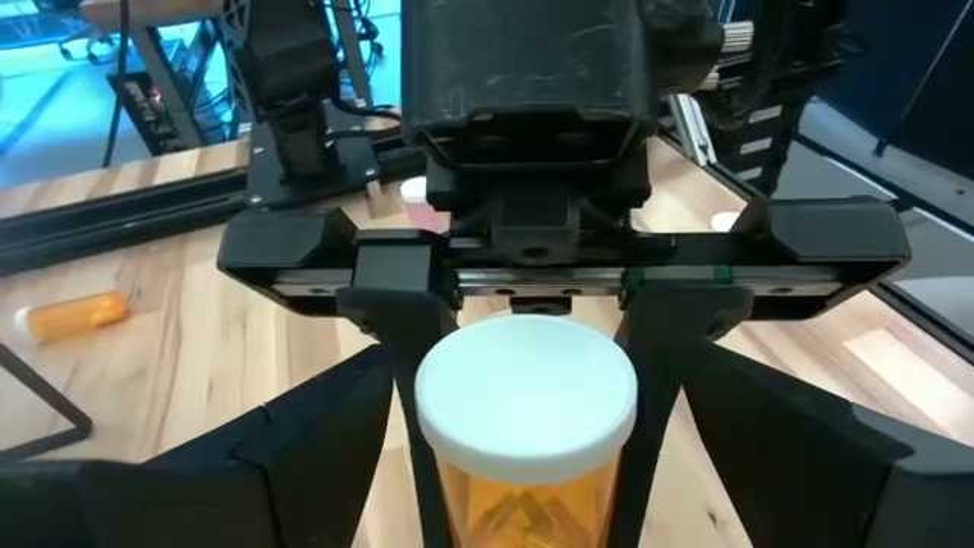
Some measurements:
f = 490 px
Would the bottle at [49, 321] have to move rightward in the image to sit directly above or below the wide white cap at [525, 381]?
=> yes
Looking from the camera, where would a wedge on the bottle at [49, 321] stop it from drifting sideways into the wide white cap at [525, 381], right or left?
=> right
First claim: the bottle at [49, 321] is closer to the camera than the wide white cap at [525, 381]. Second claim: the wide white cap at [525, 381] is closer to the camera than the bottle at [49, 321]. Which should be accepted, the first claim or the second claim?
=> the second claim
